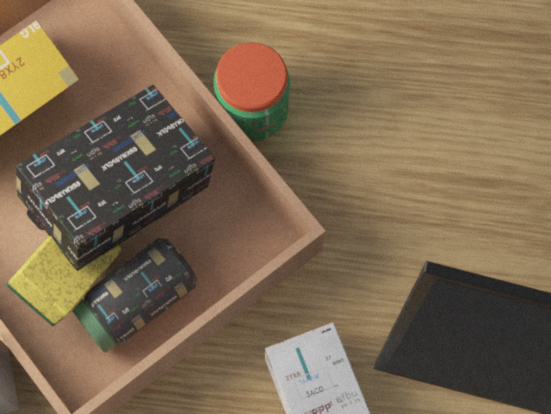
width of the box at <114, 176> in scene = 111 mm.
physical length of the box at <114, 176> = 167 mm.
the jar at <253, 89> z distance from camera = 1245 mm.
